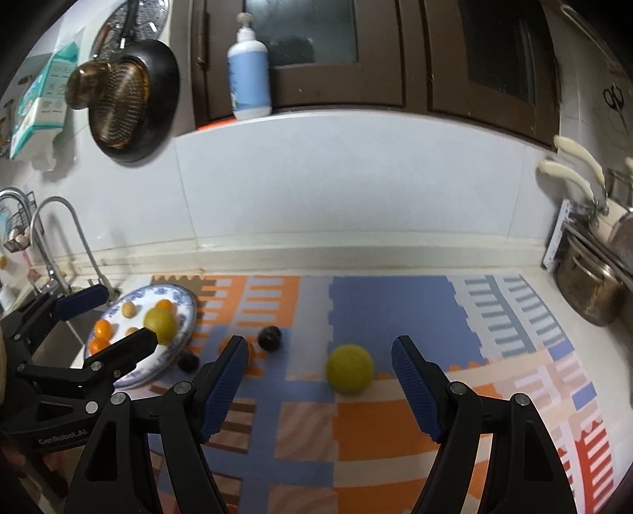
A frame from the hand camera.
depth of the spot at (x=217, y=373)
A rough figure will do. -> That's 82 millimetres.
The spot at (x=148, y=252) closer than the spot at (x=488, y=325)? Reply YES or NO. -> NO.
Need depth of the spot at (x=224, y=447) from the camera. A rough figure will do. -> That's 171 millimetres.
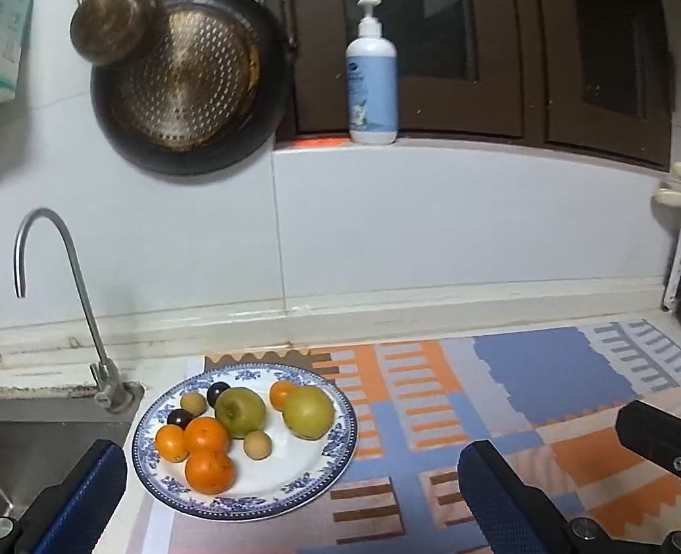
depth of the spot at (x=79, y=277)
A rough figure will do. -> That's 361 millimetres.
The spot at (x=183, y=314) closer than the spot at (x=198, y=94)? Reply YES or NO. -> NO.
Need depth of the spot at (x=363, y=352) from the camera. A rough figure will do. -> That's 494 millimetres.
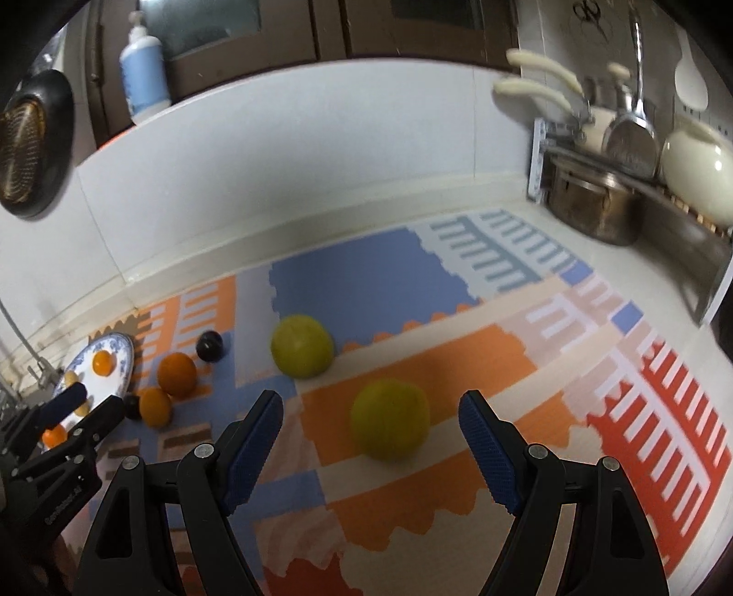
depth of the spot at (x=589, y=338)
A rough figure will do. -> That's 209 millimetres.
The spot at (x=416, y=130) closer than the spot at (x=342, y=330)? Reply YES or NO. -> NO.
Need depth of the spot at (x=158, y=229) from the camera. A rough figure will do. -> That's 290 millimetres.
